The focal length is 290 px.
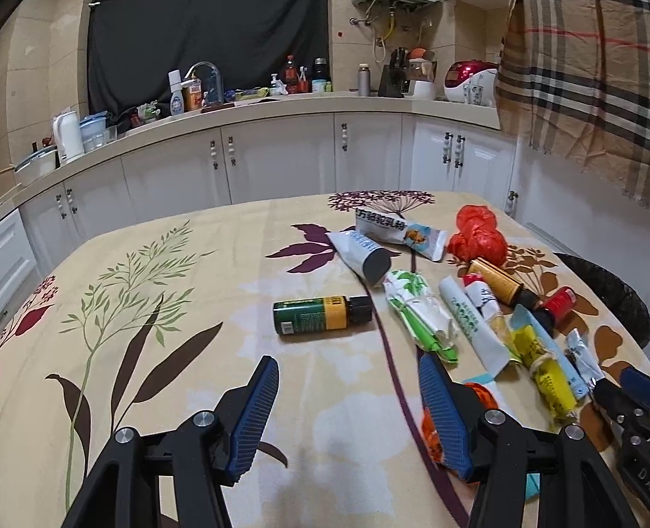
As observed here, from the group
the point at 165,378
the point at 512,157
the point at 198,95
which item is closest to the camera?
the point at 165,378

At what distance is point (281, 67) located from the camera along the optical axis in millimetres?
1363

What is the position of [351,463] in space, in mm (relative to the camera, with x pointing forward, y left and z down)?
(123, -12, 101)

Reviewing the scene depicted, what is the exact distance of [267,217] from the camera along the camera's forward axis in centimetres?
40.0

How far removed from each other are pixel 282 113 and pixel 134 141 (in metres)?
0.593

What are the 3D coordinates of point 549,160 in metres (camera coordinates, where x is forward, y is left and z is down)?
(0.521, -0.539, -0.273)

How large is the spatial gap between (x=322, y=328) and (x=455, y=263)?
16.1 cm

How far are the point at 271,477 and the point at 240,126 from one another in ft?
3.635

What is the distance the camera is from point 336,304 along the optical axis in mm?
201

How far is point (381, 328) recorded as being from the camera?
0.677ft

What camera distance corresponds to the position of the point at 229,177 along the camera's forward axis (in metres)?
1.068

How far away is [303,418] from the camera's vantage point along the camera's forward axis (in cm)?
14.8

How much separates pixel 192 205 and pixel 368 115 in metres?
0.796

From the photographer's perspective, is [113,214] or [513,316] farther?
[113,214]

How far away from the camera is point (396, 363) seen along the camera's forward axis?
17.8 cm

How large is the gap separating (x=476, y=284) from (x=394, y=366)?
3.67 inches

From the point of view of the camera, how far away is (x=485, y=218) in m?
0.264

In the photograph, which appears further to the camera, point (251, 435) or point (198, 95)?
point (198, 95)

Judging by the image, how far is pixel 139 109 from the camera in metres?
1.220

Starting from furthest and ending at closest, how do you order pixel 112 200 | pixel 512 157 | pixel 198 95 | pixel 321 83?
pixel 321 83, pixel 198 95, pixel 112 200, pixel 512 157

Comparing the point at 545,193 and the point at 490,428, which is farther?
the point at 545,193

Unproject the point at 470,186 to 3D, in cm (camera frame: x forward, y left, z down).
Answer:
(85.7, -47.5, -26.9)

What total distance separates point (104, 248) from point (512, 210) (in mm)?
944
